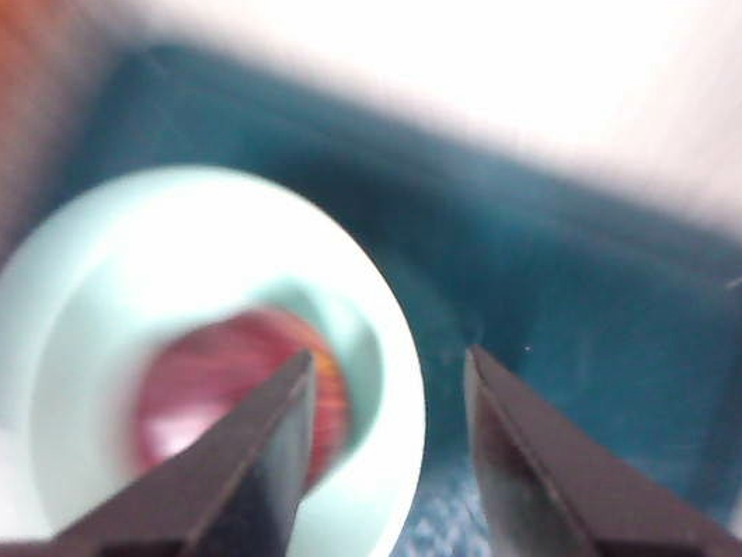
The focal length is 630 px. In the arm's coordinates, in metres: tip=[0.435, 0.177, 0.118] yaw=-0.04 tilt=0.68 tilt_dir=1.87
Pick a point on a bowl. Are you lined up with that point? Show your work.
Bowl: at (82, 306)
Spot straight below the gripper: (424, 374)
Error right in the picture: about -0.110 m
Error up in the picture: about 0.021 m
Picture right, in the arm's axes = (cos(yaw), sin(yaw)) = (cos(-0.04), sin(-0.04)) = (0.999, -0.040)
Picture up, in the arm's axes = (-sin(yaw), cos(yaw)) = (0.040, 0.999)
Move = error right * picture right + error up * picture up = -0.110 * (0.999, -0.040) + 0.021 * (0.040, 0.999) = (-0.109, 0.025) m
New position = tip + move = (0.435, 0.177) + (-0.109, 0.025) = (0.326, 0.202) m
Length of the move = sqrt((-0.109)^2 + 0.025^2) = 0.112 m
Lined up (within 0.02 m)? 0.112 >= 0.02, so no
